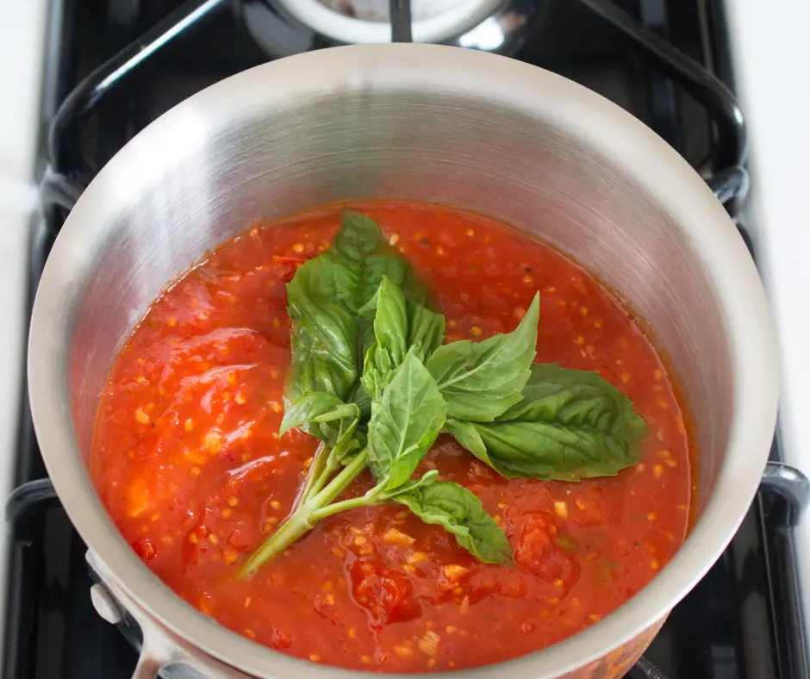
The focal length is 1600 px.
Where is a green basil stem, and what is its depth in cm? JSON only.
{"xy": [304, 515], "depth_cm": 50.3}
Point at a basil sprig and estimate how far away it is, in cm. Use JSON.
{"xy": [424, 396], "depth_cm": 48.3}
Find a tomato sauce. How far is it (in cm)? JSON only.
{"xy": [377, 555], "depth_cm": 51.0}
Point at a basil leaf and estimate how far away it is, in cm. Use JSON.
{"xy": [559, 429], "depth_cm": 52.2}
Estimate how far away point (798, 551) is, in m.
0.545
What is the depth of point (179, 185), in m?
0.545
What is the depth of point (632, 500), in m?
0.531
